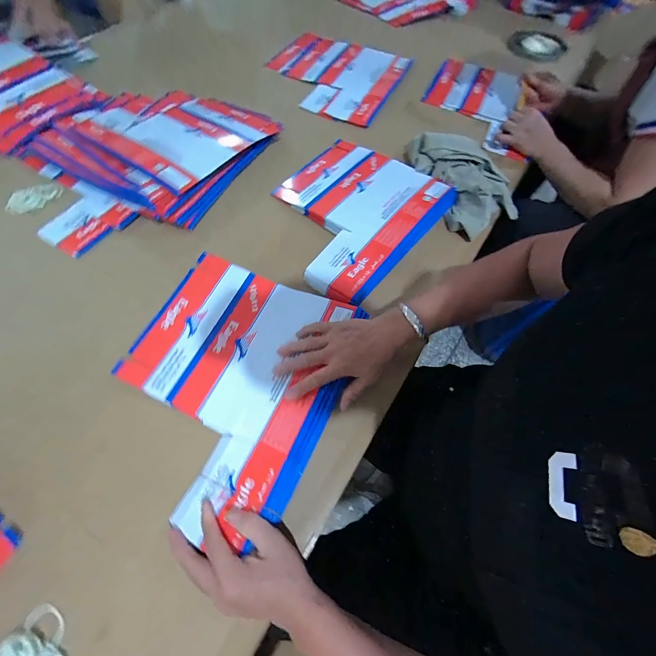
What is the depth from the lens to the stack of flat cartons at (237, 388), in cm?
41.3
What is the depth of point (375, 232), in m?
0.549
